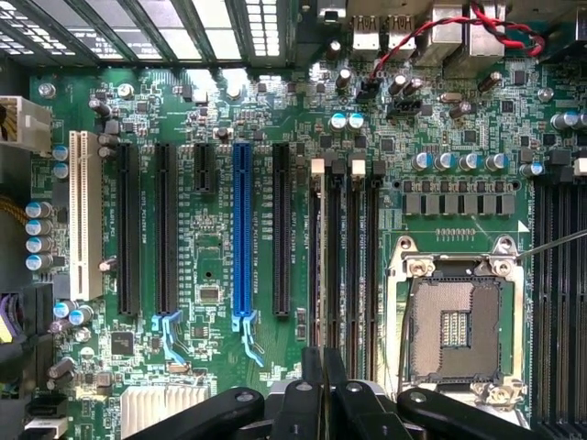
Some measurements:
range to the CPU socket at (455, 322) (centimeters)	19.7
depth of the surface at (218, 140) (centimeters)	19.6
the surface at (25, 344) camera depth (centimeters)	14.6
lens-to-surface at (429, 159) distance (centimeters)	19.0
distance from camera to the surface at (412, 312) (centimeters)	19.7
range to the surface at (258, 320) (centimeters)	19.7
